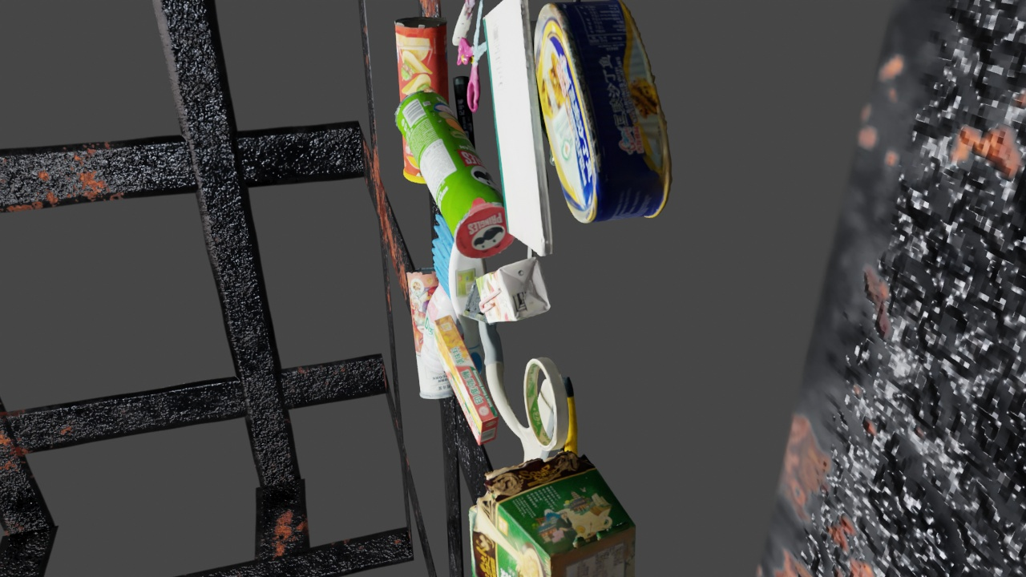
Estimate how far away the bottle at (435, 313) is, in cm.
111.3
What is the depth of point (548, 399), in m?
0.675
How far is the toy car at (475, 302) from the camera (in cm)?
85.5
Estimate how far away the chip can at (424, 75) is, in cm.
101.8
